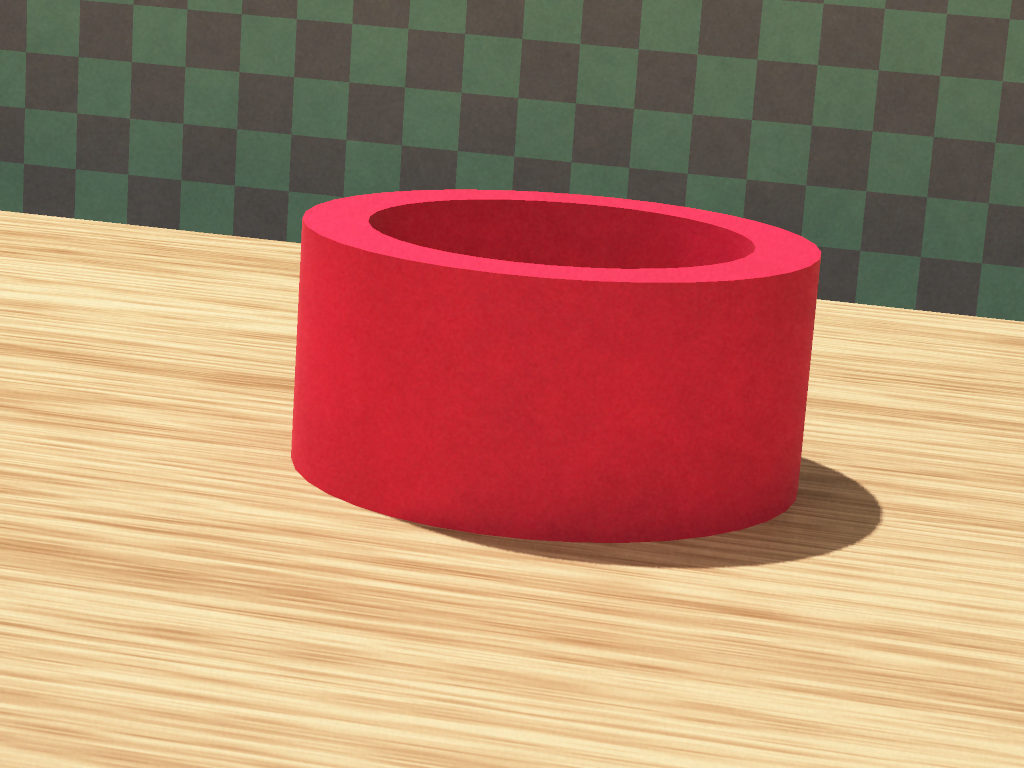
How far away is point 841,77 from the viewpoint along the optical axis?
0.78 metres

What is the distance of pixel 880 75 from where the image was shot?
77.4cm

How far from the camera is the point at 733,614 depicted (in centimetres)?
39.6

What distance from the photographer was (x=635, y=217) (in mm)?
502

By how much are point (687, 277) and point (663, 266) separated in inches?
2.84

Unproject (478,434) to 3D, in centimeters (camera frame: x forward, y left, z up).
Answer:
(42.7, 0.6, -0.9)

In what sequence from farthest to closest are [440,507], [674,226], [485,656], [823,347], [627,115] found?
1. [627,115]
2. [823,347]
3. [674,226]
4. [440,507]
5. [485,656]

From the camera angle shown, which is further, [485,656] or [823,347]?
[823,347]

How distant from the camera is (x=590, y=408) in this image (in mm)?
425

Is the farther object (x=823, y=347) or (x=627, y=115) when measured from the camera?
(x=627, y=115)

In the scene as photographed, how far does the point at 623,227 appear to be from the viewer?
0.50 m

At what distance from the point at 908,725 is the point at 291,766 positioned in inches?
3.67

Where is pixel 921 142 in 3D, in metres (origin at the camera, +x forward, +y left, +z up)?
(0.775, -0.133, 0.078)

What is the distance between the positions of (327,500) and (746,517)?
78mm

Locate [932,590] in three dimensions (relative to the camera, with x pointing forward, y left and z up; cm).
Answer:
(41.7, -7.3, -3.6)

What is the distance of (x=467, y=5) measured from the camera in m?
0.80

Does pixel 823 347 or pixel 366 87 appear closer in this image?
pixel 823 347

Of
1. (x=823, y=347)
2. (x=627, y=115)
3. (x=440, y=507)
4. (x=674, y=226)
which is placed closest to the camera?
(x=440, y=507)

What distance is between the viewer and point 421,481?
1.422ft

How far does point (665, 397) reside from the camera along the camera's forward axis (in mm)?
428

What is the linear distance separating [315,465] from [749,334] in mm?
86

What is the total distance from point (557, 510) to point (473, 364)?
0.100 ft

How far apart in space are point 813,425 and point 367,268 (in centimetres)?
13.7
